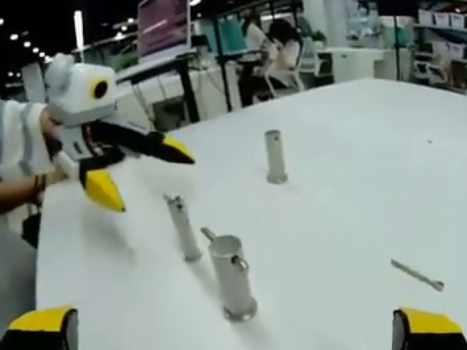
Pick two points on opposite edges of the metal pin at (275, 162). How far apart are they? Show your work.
Actual size ≈ 6.6 cm
Opposite edges: (274, 130), (277, 183)
Size in the image = sqrt((277 - 274)^2 + (183 - 130)^2) = 53 px
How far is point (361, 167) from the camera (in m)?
0.342
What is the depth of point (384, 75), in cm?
322.4
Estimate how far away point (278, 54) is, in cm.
215.9
